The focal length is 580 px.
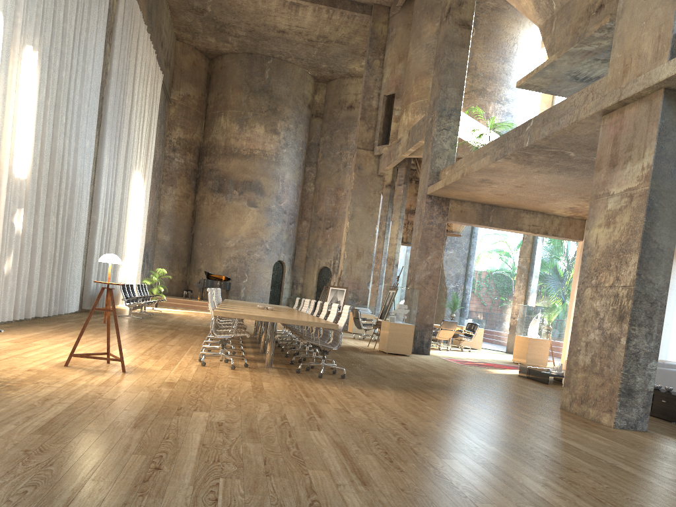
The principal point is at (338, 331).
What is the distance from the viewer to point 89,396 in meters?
4.97

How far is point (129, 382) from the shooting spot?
584 centimetres

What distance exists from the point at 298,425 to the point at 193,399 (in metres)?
1.17

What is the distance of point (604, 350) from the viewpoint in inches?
274

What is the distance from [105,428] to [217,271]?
23.1m

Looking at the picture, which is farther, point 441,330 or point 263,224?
point 263,224

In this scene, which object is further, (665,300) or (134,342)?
(134,342)

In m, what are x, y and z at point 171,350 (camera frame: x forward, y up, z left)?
(8.87, -0.29, 2.55)

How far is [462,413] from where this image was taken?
21.0ft

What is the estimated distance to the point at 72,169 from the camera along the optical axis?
12011 millimetres

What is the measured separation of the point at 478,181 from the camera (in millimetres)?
11924

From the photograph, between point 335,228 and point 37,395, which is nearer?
point 37,395

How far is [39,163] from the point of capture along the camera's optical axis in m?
10.1

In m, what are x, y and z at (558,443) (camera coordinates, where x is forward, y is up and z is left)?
(5.38, -1.04, -2.05)

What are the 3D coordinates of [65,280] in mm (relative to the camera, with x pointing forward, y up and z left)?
(12202, 1088, 5727)

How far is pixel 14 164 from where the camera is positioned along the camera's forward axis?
8.96 m

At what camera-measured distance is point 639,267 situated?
258 inches

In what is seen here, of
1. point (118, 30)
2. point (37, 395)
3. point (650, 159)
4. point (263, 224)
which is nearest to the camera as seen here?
point (37, 395)

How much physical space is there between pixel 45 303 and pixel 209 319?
715 centimetres

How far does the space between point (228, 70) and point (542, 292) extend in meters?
23.3

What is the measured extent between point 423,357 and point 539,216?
4741mm

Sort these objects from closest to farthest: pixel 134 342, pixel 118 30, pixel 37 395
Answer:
pixel 37 395
pixel 134 342
pixel 118 30

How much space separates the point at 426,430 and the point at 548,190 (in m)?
8.52
